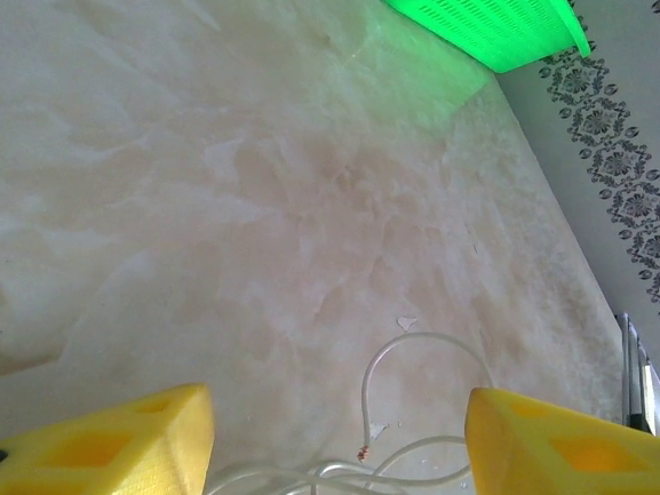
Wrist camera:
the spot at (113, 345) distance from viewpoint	10.2 cm
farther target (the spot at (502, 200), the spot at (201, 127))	the spot at (502, 200)
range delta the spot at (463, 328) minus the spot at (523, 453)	16.6 cm
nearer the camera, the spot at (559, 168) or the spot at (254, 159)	the spot at (254, 159)
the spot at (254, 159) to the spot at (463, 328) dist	14.2 cm
